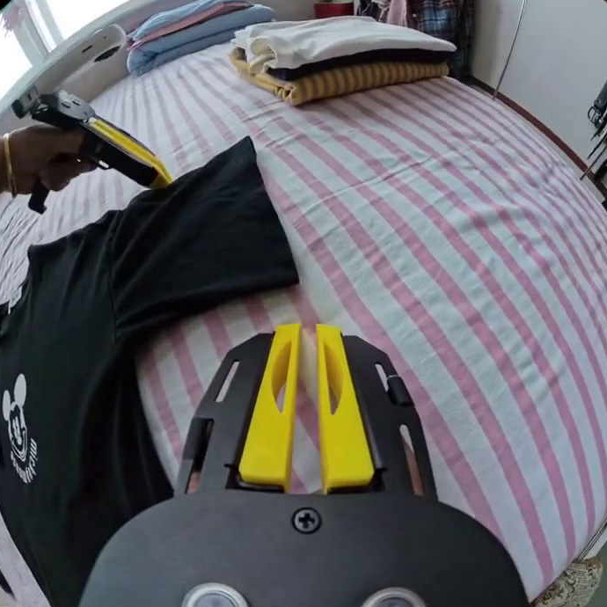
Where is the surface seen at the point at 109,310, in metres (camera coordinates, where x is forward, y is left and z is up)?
(0.254, 0.243, -0.003)

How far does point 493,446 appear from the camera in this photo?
0.505 ft

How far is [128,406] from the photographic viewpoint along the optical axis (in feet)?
0.694

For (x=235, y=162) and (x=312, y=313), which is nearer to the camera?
(x=312, y=313)

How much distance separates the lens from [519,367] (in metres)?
0.176

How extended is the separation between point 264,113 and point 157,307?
0.374 metres

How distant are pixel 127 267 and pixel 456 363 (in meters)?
0.388

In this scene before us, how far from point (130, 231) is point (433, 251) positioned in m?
0.391

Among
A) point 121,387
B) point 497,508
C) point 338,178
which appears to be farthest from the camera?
point 338,178

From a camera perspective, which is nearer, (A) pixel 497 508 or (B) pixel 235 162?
(A) pixel 497 508

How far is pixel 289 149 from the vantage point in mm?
320

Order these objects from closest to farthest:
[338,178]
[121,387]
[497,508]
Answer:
[497,508] < [121,387] < [338,178]

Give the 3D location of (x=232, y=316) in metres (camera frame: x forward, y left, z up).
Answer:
(0.235, 0.069, -0.011)

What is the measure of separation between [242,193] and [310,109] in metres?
0.227

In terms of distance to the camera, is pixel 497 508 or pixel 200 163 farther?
pixel 200 163

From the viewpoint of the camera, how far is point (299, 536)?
0.124 ft

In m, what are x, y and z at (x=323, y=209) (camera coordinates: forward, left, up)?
(0.271, -0.022, 0.107)

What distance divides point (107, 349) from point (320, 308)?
0.250 meters

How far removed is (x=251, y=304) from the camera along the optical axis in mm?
237

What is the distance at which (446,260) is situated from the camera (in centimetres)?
22.7

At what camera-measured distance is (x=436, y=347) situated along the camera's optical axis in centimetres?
19.7

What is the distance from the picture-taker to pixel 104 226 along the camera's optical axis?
1.017ft

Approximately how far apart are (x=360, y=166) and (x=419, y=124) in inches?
6.08
